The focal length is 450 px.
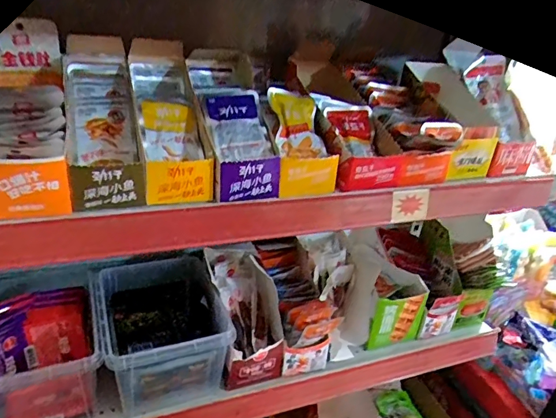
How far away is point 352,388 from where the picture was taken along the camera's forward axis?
0.70m

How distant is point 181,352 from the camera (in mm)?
553

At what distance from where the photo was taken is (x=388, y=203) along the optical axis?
0.54 meters

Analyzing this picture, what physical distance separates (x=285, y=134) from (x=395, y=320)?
36.9 cm

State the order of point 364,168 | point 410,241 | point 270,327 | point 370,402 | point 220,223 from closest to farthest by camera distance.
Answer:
point 220,223
point 364,168
point 270,327
point 410,241
point 370,402

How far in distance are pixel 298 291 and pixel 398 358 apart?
0.20 metres

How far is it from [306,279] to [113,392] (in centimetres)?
32.1

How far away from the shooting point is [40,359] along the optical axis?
0.62 m

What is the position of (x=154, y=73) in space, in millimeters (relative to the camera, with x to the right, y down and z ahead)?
(-164, -179, 589)

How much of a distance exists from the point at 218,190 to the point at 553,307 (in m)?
0.82

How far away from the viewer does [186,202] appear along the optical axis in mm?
481

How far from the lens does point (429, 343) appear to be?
0.78m

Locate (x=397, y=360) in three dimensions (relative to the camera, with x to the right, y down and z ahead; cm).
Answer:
(19.2, 24.5, 71.9)

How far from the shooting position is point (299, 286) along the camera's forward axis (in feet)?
2.33

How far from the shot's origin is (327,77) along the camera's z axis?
2.340ft

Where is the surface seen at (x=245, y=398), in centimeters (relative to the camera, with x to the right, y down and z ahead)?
(-4.6, 26.5, 62.4)

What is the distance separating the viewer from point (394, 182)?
562mm

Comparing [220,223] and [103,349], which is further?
[103,349]

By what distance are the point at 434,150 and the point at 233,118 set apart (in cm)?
24.8

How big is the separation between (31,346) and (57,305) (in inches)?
2.40

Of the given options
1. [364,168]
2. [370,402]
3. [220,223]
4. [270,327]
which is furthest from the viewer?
[370,402]

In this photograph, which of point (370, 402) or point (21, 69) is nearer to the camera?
point (21, 69)

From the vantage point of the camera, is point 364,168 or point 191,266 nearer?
point 364,168
